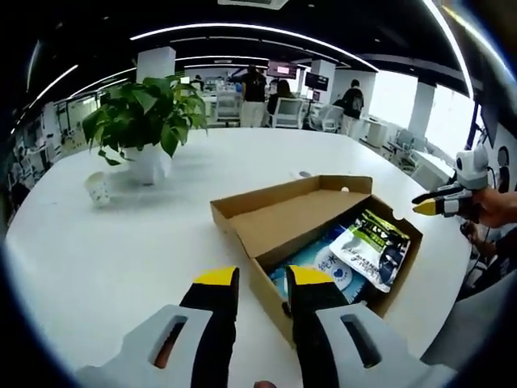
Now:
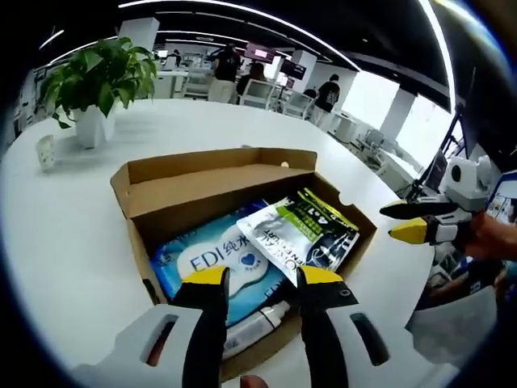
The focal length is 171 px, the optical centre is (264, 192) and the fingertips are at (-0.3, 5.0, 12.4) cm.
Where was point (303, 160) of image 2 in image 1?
[361, 185]
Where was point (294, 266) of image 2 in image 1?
[371, 272]
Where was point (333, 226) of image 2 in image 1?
[391, 239]
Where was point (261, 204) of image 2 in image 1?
[340, 228]
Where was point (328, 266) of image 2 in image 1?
[393, 269]
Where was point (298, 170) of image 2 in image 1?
[359, 195]
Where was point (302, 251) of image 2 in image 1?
[375, 261]
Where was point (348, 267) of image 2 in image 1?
[406, 268]
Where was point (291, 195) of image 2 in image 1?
[358, 217]
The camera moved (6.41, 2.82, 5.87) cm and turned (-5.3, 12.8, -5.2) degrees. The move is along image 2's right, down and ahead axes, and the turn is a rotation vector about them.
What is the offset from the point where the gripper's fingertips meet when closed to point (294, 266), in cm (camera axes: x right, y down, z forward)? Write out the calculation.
In image 1: (371, 272)
Lens distortion: too large to triangulate
Depth by eye ≈ 16.5 cm
Right of the camera ≈ 3.0 cm
Down from the camera ≈ 7.7 cm
Offset = (right, down, depth) - fingertips = (3.0, 7.7, 16.5) - (-0.3, 5.0, 12.4) = (3.3, 2.7, 4.1) cm
Would the fingertips close on that exact spot? no
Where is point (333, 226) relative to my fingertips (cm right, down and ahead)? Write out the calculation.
In image 1: (391, 239)
Lens distortion: too large to triangulate
Depth by eye ≈ 23.3 cm
Right of the camera ≈ 10.0 cm
Down from the camera ≈ 5.0 cm
Offset = (right, down, depth) - fingertips = (10.0, 5.0, 23.3) - (-0.3, 5.0, 12.4) = (10.3, 0.0, 10.9) cm
Would the fingertips close on that exact spot? no
